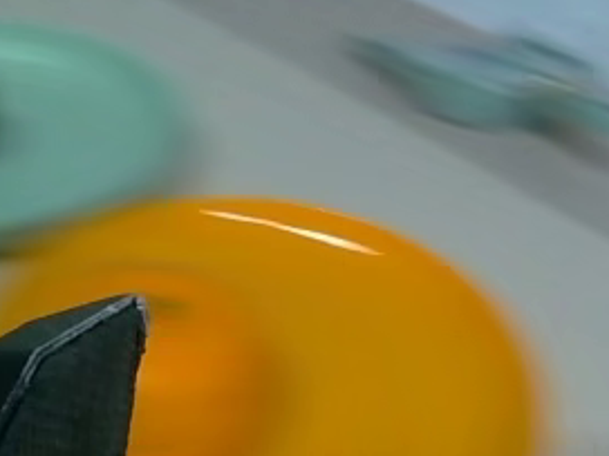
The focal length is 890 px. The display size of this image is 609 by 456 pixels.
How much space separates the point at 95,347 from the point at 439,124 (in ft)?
1.518

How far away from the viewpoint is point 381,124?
0.520 metres

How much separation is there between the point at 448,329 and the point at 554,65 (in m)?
0.341

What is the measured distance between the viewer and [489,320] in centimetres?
34.4

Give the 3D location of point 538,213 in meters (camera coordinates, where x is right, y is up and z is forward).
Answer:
(0.125, 0.008, 0.464)

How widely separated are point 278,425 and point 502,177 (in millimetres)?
245

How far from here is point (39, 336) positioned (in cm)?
8.1

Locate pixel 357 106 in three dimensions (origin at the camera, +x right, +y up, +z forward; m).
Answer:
(0.032, 0.073, 0.536)

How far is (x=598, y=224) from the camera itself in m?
0.465

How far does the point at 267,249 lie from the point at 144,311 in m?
0.272

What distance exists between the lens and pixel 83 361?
8.4cm

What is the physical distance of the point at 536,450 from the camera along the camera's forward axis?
288 mm

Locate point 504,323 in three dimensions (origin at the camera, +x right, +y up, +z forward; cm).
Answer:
(7.9, -3.7, 34.3)

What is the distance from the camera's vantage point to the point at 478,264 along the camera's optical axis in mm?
411

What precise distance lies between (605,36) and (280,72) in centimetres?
22.9

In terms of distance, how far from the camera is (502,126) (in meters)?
0.544

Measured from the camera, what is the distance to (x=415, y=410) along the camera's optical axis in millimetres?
314
